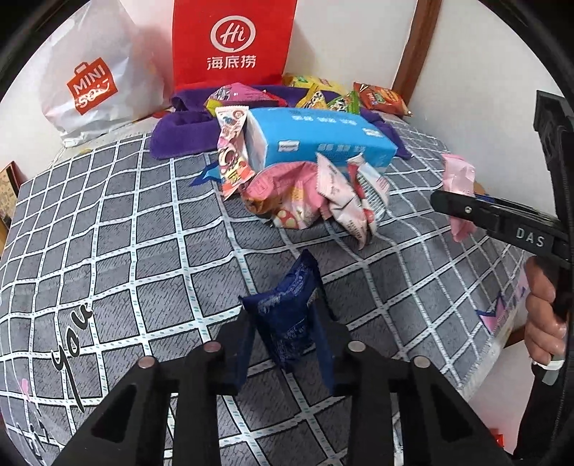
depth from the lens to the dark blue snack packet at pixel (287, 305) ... 0.107 m
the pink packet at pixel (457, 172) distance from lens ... 0.130 m
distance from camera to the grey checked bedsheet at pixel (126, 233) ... 0.157 m
